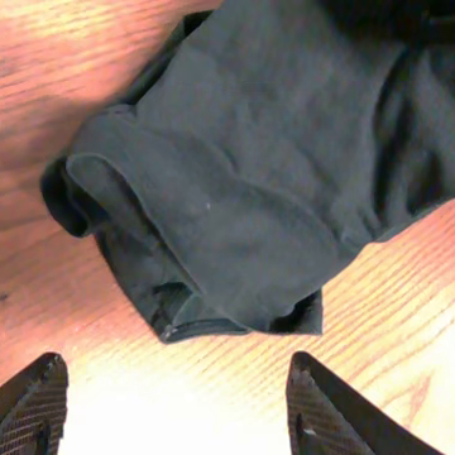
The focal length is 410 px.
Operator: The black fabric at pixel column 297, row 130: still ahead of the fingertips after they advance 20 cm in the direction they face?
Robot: Nope.
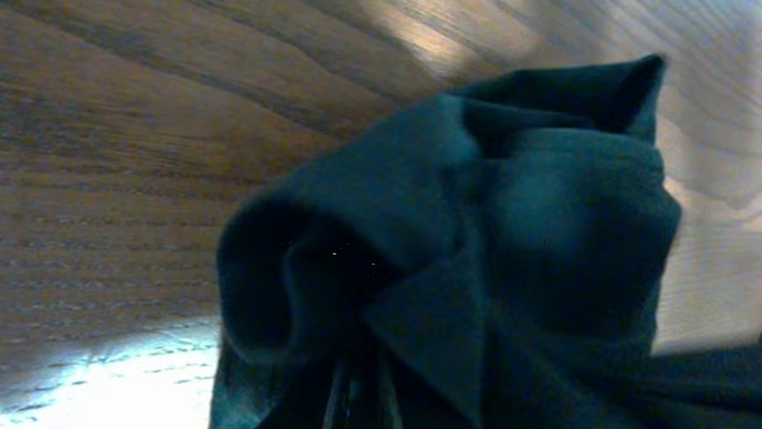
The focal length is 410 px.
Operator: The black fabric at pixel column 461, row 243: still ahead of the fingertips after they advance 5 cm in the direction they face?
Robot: Nope.
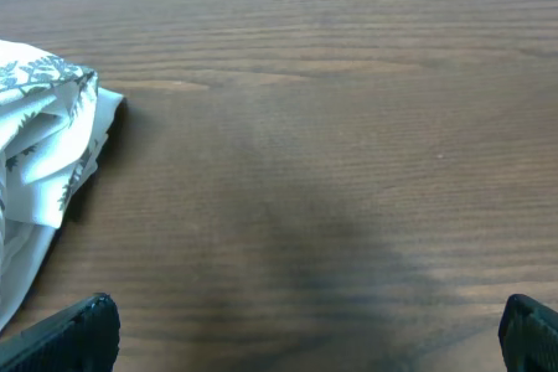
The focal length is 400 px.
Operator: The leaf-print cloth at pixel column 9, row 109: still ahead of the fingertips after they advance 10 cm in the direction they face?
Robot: Nope.
